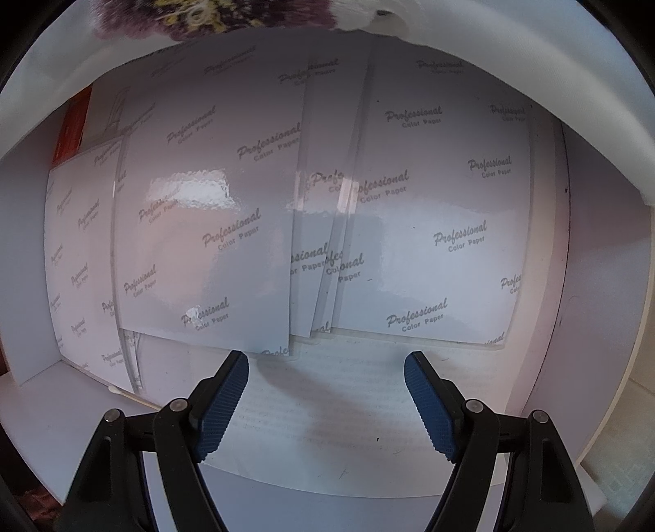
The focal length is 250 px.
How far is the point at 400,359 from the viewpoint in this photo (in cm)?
12.2

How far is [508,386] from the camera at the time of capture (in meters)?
0.121

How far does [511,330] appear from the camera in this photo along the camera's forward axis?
114 mm

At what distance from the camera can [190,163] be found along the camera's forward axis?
0.347ft

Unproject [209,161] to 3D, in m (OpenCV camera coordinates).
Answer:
(-0.059, -0.061, 0.105)

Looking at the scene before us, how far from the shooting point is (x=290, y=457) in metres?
0.140

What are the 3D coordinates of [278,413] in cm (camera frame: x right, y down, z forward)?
(-2.9, 7.9, 13.4)

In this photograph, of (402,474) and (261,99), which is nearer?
(261,99)

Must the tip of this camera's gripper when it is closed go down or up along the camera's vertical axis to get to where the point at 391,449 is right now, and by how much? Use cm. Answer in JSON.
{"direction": "down", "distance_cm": 7.4}

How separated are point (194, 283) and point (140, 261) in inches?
1.72

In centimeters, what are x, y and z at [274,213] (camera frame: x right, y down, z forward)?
(-2.4, -3.2, 11.0)

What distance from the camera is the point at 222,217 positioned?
11.2cm

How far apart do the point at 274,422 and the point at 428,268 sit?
0.126 meters

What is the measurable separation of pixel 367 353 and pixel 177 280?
0.110 m

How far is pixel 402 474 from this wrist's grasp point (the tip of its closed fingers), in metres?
0.118

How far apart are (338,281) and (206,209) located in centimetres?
7.5

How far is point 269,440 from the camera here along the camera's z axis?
0.139 meters

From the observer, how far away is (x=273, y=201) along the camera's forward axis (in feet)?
0.357

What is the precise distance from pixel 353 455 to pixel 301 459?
36mm

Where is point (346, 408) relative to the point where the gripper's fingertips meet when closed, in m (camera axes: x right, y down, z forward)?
(0.010, 0.036, 0.001)

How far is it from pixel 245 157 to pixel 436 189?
3.57 inches

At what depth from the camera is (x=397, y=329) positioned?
0.118m

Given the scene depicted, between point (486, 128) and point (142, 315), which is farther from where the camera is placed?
point (142, 315)

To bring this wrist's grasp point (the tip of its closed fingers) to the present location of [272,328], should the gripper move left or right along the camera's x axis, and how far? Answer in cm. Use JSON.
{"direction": "left", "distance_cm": 2.8}
